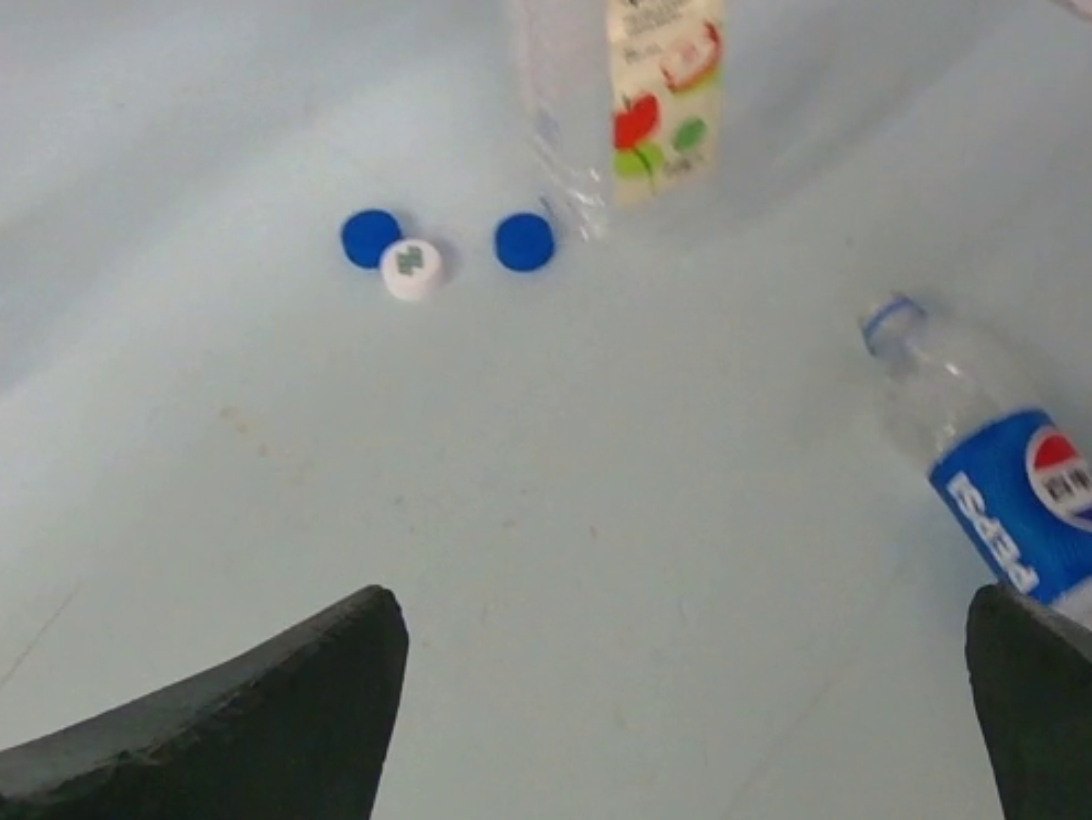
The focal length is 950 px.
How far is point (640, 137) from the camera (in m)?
0.389
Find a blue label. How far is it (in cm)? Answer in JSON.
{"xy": [1051, 528], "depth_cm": 36.6}
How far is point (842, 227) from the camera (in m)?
0.501
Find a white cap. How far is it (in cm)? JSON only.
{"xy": [409, 260], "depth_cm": 46.8}
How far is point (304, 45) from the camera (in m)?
0.552
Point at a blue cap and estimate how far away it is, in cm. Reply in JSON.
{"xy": [526, 238], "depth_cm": 48.0}
